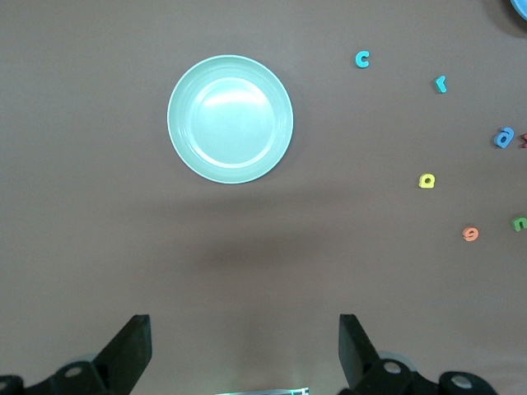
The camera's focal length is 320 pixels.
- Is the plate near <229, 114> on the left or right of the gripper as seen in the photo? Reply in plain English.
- Left, judging by the image.
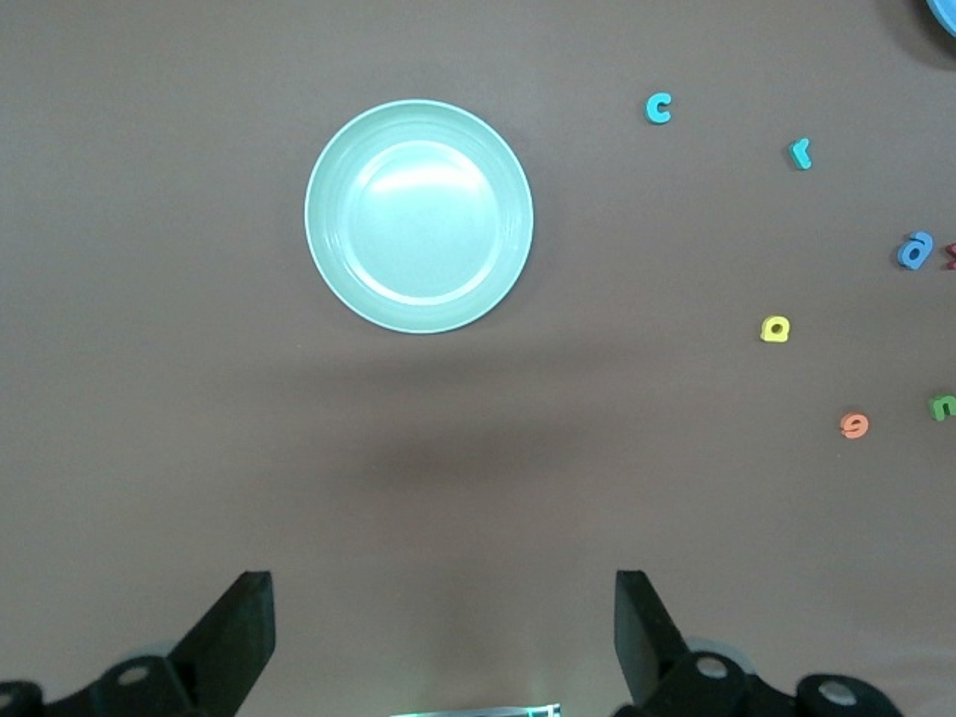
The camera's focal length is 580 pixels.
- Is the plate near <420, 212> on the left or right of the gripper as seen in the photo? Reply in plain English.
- Left, judging by the image.
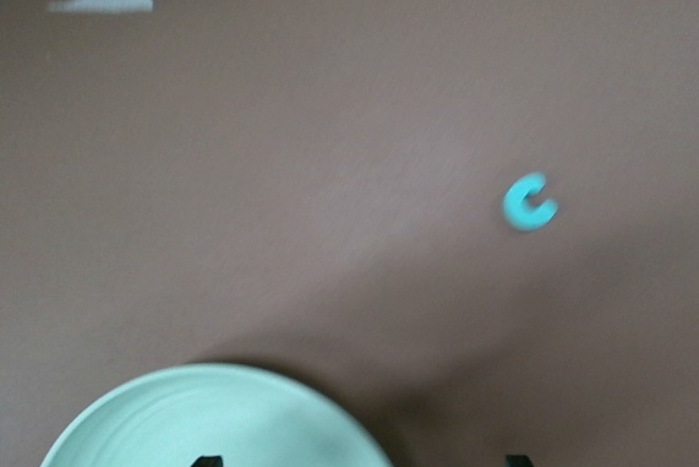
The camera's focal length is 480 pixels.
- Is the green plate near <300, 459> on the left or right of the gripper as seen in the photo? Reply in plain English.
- Left, judging by the image.
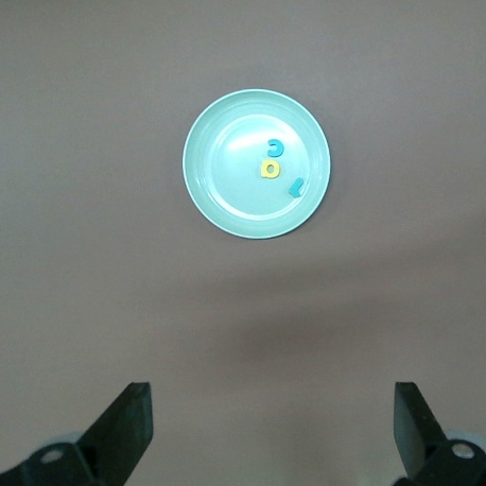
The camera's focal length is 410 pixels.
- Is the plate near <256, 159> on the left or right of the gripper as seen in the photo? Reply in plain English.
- Left, judging by the image.
